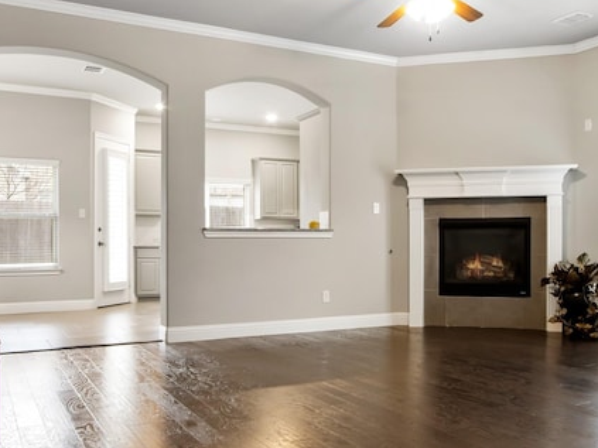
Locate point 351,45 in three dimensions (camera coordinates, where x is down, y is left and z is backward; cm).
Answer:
(-181, -54, -611)

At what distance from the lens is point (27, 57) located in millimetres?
6728

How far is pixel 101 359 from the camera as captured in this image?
4.69m

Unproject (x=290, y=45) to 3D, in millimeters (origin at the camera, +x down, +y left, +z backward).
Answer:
(-1774, 78, -6035)

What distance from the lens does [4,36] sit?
4.94 m

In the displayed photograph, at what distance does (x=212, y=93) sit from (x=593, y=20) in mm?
4774

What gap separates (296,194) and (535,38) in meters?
5.43

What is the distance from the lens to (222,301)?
5.66 m

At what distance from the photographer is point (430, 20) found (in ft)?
13.8

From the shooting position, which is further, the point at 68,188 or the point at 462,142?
the point at 68,188

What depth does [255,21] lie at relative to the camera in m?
5.50

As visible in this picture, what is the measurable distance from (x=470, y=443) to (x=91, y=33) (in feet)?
14.7

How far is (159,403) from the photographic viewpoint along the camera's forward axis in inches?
134

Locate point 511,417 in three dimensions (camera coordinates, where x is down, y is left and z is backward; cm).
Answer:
(100, -109, -299)

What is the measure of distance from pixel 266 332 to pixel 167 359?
1.35 m

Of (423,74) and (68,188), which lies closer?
(423,74)

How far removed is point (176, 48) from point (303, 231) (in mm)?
2097

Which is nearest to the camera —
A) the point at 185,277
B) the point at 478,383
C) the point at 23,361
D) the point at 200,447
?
the point at 200,447

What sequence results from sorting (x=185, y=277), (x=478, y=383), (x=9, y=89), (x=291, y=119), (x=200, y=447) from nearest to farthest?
(x=200, y=447), (x=478, y=383), (x=185, y=277), (x=9, y=89), (x=291, y=119)

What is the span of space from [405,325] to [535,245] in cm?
160

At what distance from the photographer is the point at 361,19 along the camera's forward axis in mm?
5369

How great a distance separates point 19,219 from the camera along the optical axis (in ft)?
26.7

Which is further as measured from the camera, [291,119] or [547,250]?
[291,119]
